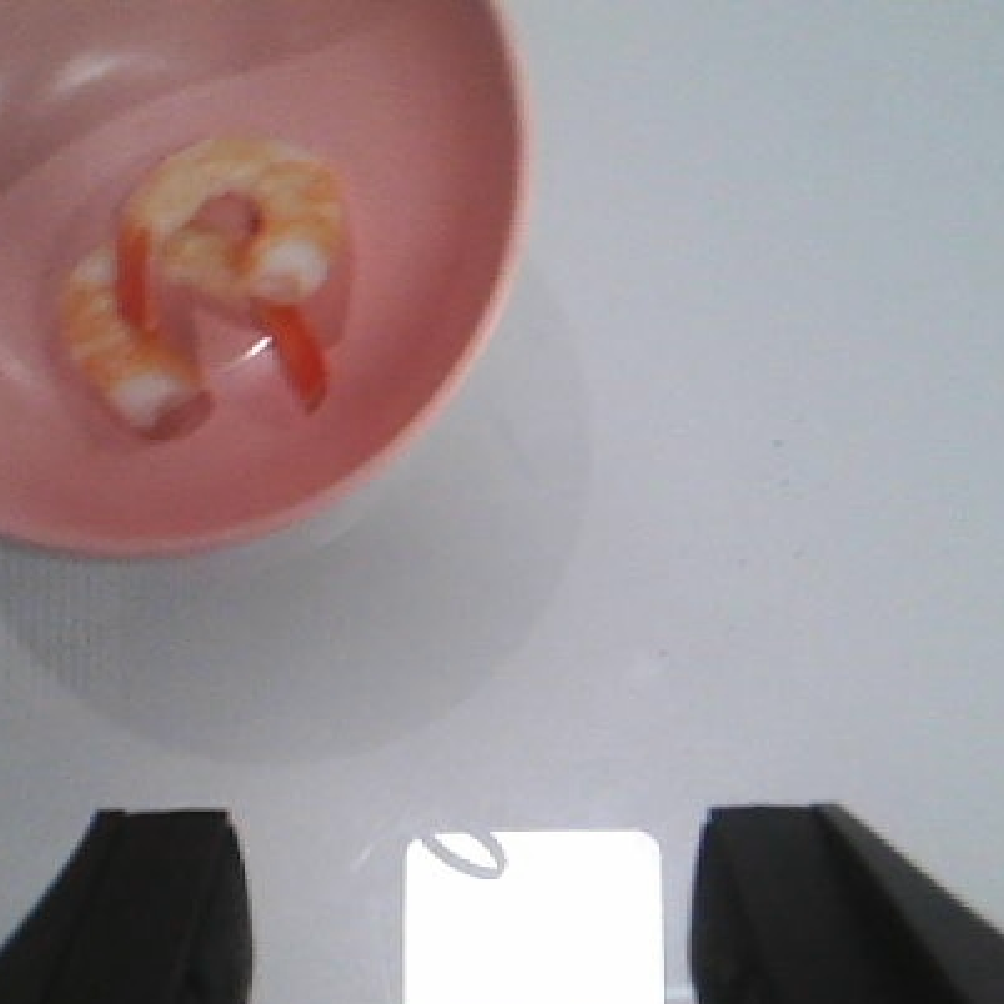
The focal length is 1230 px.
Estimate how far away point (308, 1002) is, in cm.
26.7
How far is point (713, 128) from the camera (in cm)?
28.8
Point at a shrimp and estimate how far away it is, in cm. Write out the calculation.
Pixel: (146, 380)
Opposite edges: (71, 275), (182, 429)
Span in the image = √((182 - 71)² + (429 - 275)²) = 190 px
True span ≈ 3.9 cm
Distance from the camera = focal length × true span / span in the image = 1230 × 3.9 / 190 = 25.2 cm
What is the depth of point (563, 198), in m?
0.283
